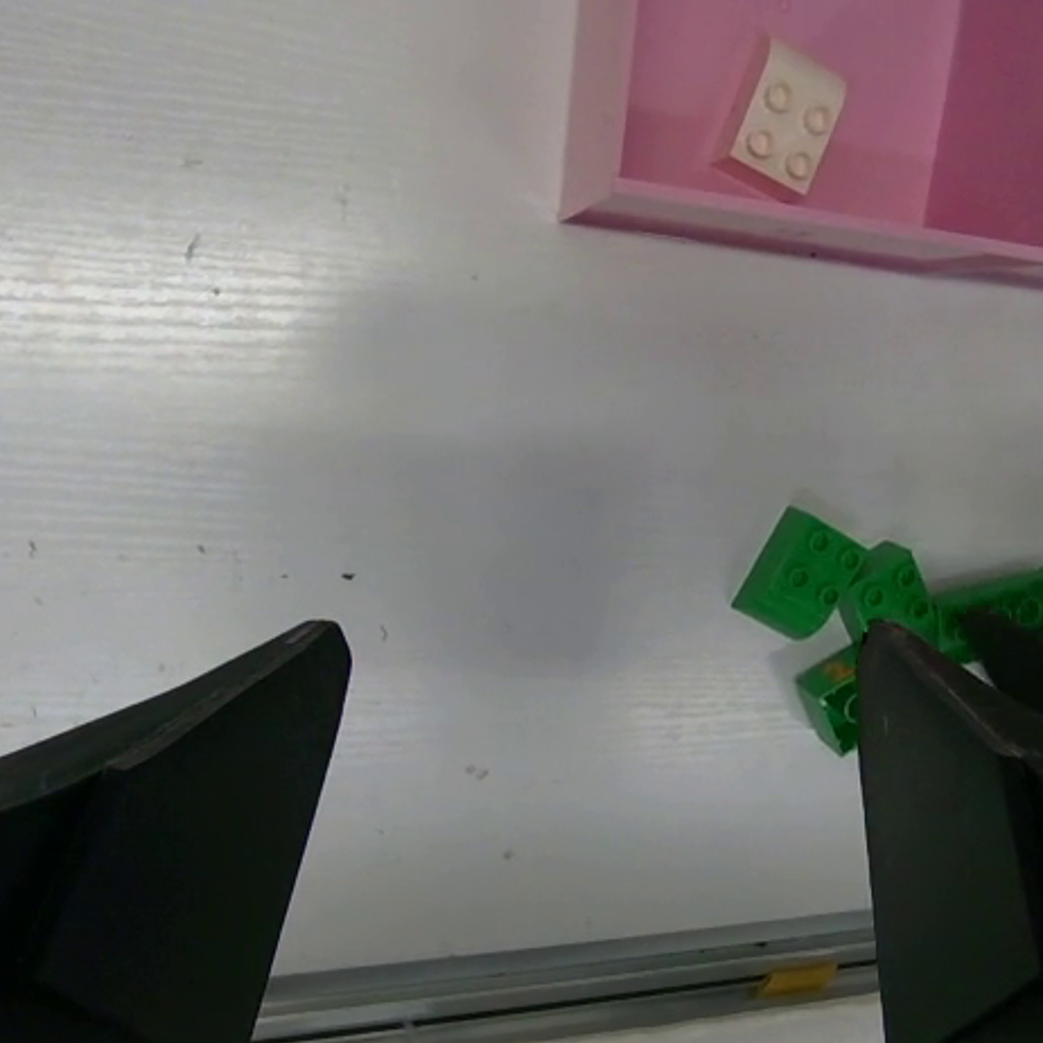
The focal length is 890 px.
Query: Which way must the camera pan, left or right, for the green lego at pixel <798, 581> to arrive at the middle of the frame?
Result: Right
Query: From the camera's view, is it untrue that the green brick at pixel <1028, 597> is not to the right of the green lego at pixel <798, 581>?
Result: Yes
